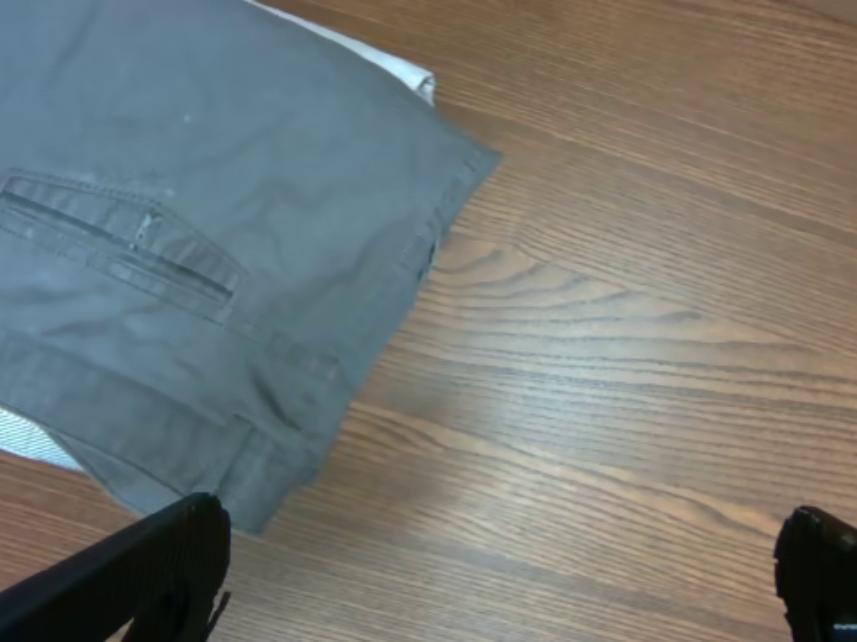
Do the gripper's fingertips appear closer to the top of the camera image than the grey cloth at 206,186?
No.
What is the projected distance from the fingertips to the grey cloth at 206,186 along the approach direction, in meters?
0.24 m.
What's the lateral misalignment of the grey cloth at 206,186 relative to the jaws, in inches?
Left 6 in.
